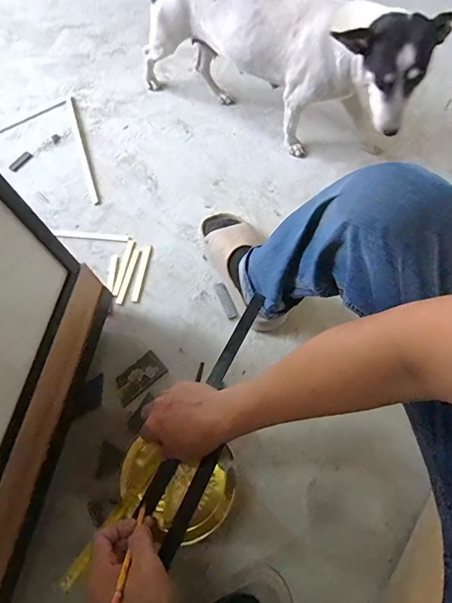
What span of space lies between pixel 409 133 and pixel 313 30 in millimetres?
419

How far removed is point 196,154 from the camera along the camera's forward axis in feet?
3.298

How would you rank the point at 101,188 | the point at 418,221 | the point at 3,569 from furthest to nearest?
the point at 101,188 > the point at 3,569 > the point at 418,221

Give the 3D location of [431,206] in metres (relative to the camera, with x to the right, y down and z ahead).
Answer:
(0.189, -0.087, 0.357)

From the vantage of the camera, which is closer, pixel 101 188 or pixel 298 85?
pixel 298 85

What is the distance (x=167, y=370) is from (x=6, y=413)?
300 millimetres

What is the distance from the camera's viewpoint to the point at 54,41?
1182 millimetres

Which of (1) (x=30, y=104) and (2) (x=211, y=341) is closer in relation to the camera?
(2) (x=211, y=341)

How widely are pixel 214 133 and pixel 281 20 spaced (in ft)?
1.093

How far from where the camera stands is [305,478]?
28.46 inches

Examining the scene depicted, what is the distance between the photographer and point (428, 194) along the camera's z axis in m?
0.357

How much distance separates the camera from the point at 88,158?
3.311 ft

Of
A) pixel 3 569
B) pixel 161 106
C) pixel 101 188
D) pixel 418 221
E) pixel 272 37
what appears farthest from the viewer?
pixel 161 106

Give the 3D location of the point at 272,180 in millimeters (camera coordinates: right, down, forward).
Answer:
(117, -299, 963)

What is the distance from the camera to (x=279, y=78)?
83.0 centimetres

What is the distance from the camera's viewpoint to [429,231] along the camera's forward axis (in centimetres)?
35.3

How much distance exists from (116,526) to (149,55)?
103.3 centimetres

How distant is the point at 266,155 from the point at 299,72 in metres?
0.243

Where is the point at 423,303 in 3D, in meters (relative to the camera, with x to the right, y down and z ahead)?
(0.156, 0.002, 0.305)

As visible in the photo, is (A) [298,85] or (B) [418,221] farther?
(A) [298,85]

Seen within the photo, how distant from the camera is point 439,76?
3.388ft

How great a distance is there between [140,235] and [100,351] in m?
0.286

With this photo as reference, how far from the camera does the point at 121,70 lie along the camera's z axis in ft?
3.684
